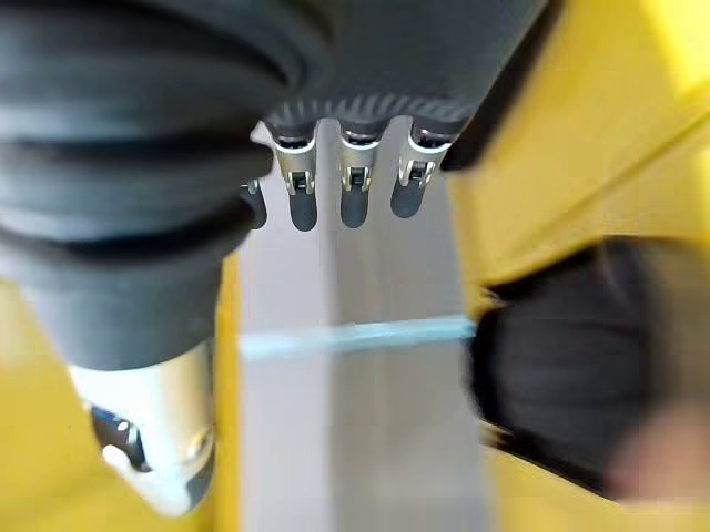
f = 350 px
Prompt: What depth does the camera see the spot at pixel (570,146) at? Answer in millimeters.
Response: 271 mm

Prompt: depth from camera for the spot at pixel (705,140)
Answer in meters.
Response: 0.176 m

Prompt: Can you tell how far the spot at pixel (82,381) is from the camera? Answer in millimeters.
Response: 85 mm

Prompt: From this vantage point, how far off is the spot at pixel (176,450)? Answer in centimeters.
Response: 10.7 cm

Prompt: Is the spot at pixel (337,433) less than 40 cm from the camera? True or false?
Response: False

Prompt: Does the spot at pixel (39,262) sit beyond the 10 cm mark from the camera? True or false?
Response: False

